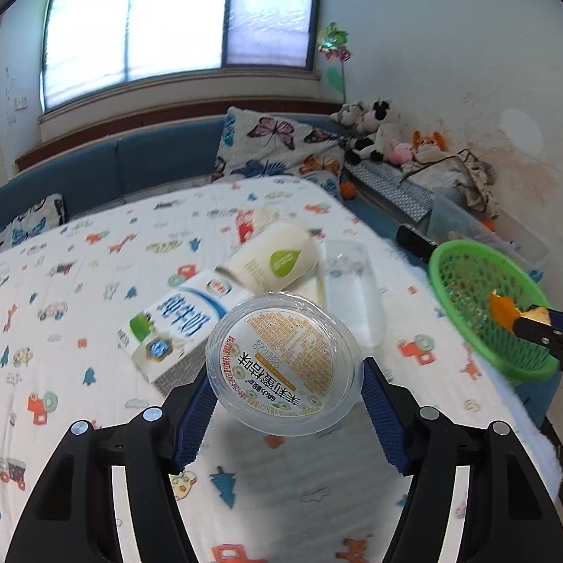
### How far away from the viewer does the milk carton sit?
7.1 inches.

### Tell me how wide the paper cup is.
2.2 inches.

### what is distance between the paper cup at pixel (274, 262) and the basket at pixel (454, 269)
13.9 inches.

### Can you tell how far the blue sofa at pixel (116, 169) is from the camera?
35.4 inches.

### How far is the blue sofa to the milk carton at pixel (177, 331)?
45.0 inches.

